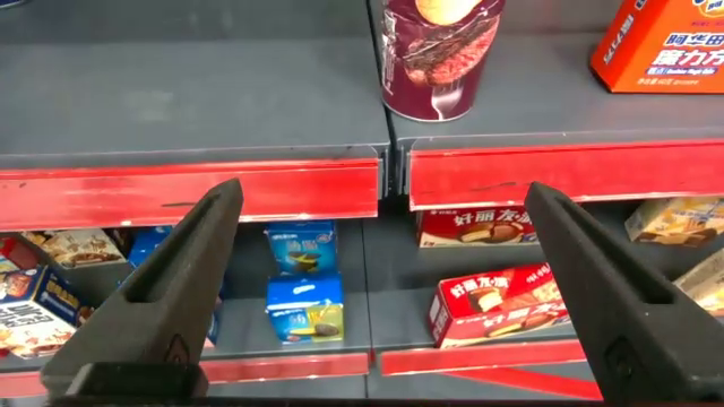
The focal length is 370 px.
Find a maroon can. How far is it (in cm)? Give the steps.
Pixel: (438, 32)
Opposite edges: (382, 61), (483, 61)
Span in pixels = 483 - 382 = 101 px
Actual span: about 5.8 cm
Distance = focal length * actual span / span in pixels = 370 * 5.8 / 101 = 21.2 cm
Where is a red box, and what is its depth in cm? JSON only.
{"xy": [496, 304], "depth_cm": 46.1}
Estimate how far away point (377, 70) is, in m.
0.282
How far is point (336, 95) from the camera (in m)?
0.261
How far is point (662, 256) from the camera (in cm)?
61.0
